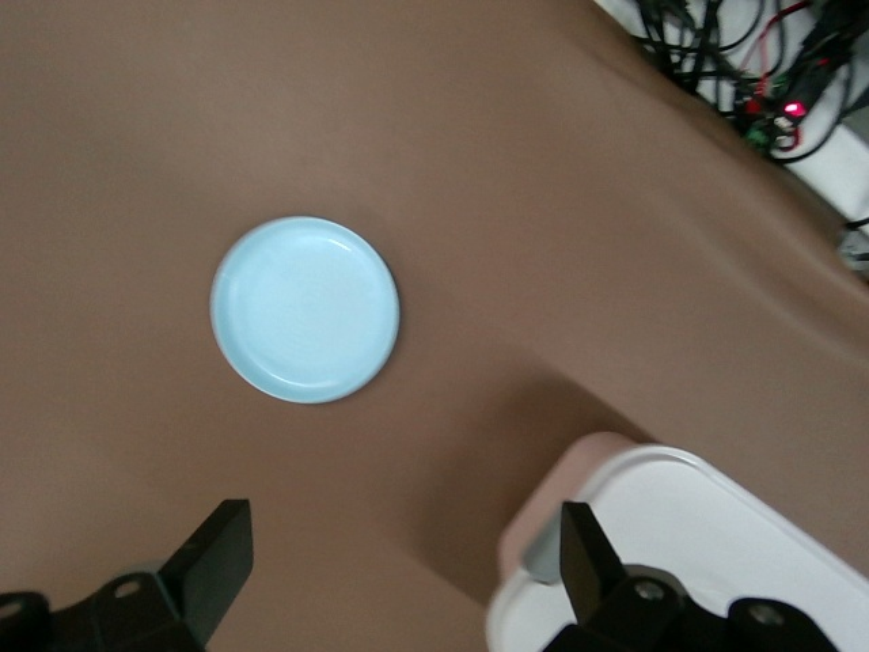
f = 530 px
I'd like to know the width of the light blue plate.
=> 19.0 cm
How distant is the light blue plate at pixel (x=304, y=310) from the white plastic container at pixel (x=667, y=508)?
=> 37.6 cm
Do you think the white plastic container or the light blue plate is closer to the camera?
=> The white plastic container
